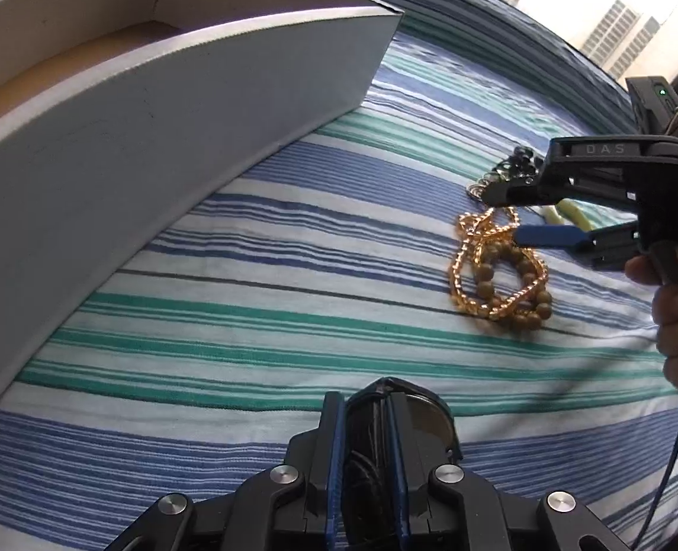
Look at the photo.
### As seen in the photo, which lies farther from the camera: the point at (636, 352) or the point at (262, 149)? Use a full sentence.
Comparing the point at (262, 149) and the point at (636, 352), the more distant object is the point at (636, 352).

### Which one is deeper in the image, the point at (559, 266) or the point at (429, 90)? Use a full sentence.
Looking at the point at (429, 90) and the point at (559, 266), the one further back is the point at (429, 90).

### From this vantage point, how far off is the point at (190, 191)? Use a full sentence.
The point at (190, 191) appears at a camera distance of 18.2 centimeters.

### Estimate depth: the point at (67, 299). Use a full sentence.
The point at (67, 299) appears at a camera distance of 13.2 centimeters.

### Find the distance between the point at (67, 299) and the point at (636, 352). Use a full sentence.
The actual distance between the point at (67, 299) and the point at (636, 352) is close to 42.4 centimeters.

